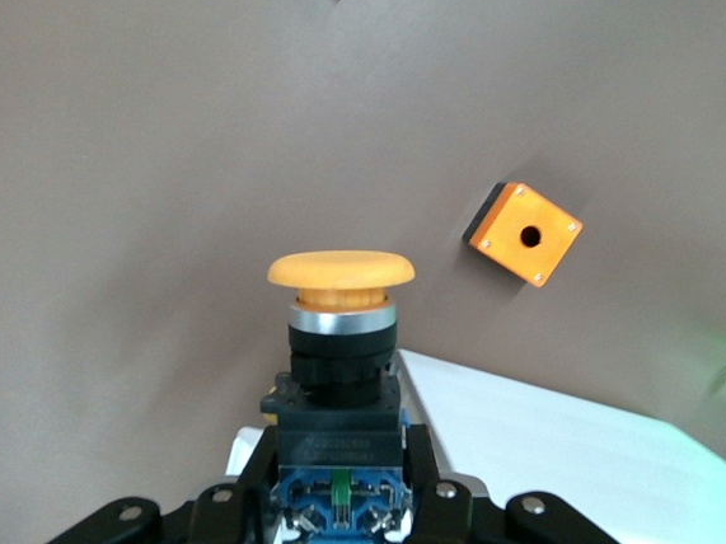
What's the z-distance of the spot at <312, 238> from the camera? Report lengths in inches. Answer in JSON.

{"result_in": 20.3}

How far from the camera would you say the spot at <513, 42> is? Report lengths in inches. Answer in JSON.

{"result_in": 19.1}

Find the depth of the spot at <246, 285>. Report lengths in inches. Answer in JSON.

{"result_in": 20.6}

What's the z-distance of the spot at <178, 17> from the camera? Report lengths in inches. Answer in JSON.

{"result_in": 18.3}

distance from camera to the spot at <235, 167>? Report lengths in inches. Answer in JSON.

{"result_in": 19.6}

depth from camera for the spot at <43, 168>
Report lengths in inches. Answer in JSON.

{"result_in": 19.1}

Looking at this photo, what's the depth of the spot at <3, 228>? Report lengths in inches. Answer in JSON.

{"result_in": 19.5}

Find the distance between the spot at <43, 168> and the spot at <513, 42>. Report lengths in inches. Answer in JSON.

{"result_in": 18.9}

